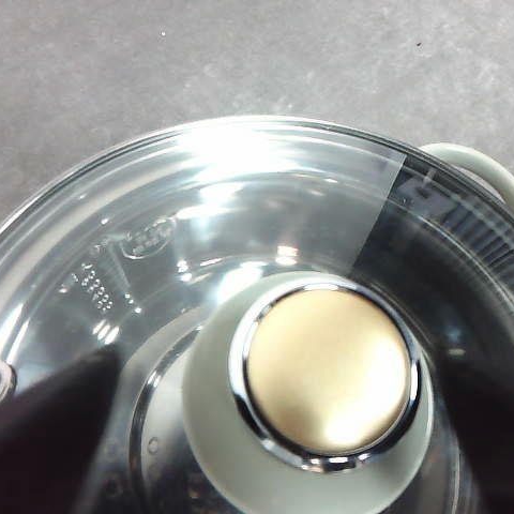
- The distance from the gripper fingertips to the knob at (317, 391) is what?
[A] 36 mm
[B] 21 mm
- [B] 21 mm
